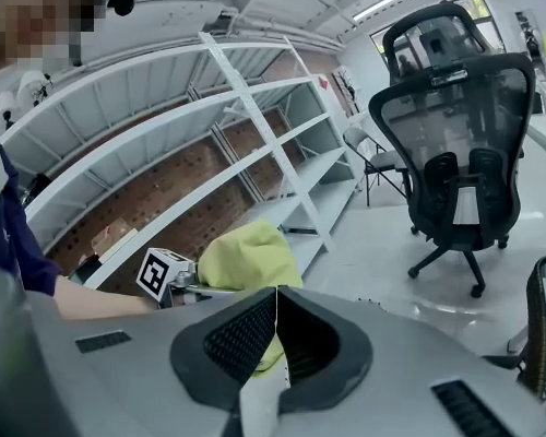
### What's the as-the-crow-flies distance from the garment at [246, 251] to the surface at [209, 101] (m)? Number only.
0.921

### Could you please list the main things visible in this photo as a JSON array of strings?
["office chairs", "white shelving", "yellow-green cloth", "cube with a black-and-white marker", "brick wall", "gripper jaws", "person's arm"]

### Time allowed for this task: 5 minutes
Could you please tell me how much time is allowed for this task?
The time allowed for this task is 5 minutes.

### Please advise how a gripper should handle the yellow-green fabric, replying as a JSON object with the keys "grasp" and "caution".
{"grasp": "Pinch a raised fold of the fabric between the jaws and lift slowly", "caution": "Keep clear of the person's arm and the marker cube close by, and avoid snagging the cloth"}

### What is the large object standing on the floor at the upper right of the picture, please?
A black mesh office chair.

